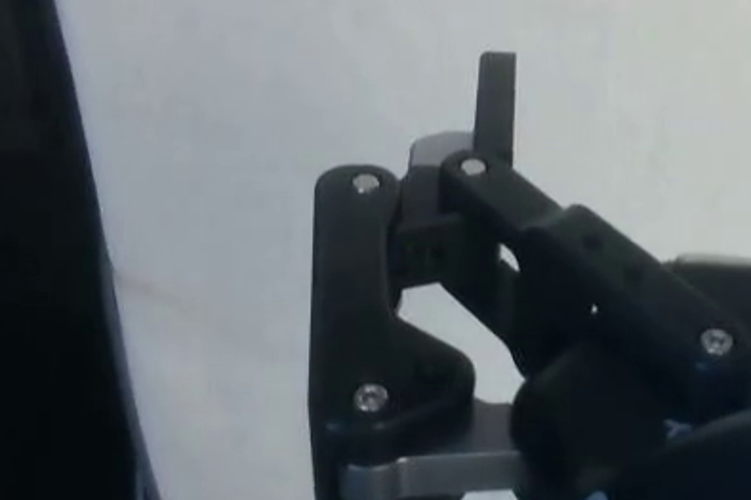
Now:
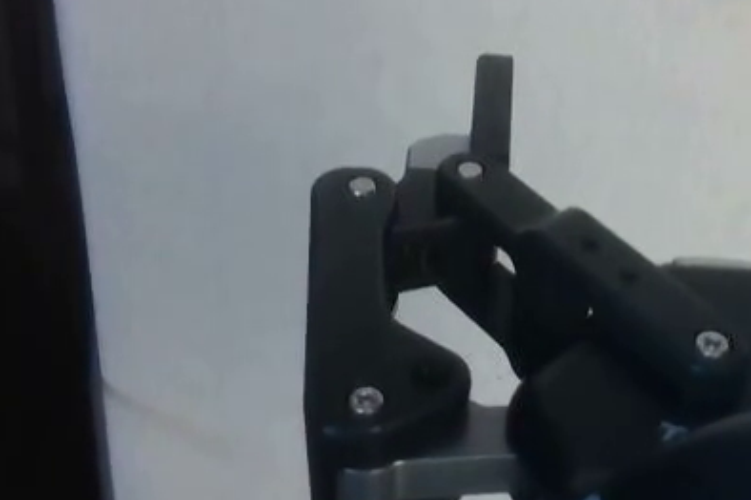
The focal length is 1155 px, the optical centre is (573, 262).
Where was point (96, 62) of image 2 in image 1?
[84, 11]
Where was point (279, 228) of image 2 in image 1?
[257, 150]
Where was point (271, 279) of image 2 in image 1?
[255, 197]
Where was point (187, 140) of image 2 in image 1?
[169, 76]
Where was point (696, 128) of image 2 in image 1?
[613, 36]
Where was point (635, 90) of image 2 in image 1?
[556, 5]
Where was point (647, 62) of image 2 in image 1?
out of view
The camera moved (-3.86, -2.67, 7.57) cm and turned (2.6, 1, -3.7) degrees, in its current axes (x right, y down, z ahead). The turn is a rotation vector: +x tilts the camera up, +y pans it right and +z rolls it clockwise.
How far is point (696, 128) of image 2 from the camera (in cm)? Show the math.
In image 1: (613, 36)
Lens distortion: small
With the camera's turn undone = (613, 36) rotated by (-2.6, -1, 3.7) degrees = (605, 92)
Shift in x = 605 - 696 = -91 px
Pixels from centre = 605 - 573 = 32 px
Depth = (focal length * move right - pixels from centre * move ahead) / shift = (1155 * (-3.86) - 32 * 7.57) / (-91) = (-4458.3 - 242.24) / (-91) = -4700.54 / (-91) = 51.7 cm
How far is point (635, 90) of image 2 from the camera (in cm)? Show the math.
In image 1: (556, 5)
Lens distortion: small
With the camera's turn undone = (556, 5) rotated by (-2.6, -1, 3.7) degrees = (551, 58)
Shift in x = 551 - 635 = -84 px
Pixels from centre = 551 - 573 = -22 px
Depth = (focal length * move right - pixels from centre * move ahead) / shift = (1155 * (-3.86) - (-22) * 7.57) / (-84) = (-4458.3 - (-166.54)) / (-84) = -4291.76 / (-84) = 51.1 cm
